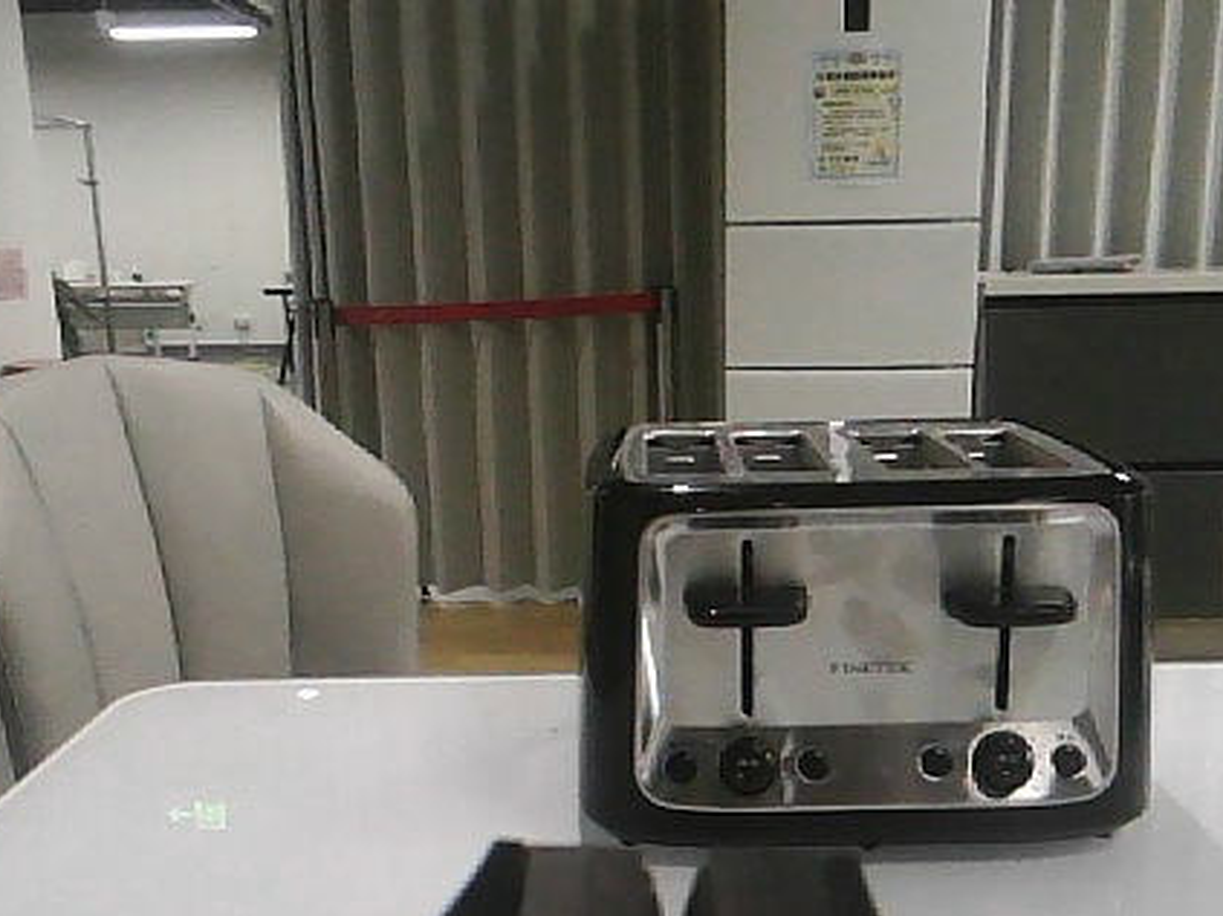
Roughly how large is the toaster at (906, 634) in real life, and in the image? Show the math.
Actual size ≈ 24.9 cm
Opposite edges: (585, 634), (1149, 634)
Size in the image = 1149 - 585 = 564 px
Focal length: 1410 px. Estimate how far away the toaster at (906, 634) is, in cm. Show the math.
Distance from the camera = focal length × actual size / size in the image = 1410 × 24.9 / 564 = 62.2 cm
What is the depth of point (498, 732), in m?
0.834
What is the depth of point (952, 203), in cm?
294.6
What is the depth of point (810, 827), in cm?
64.4
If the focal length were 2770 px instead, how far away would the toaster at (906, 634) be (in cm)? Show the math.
Distance from the camera = focal length × actual size / size in the image = 2770 × 24.9 / 564 = 122.3 cm
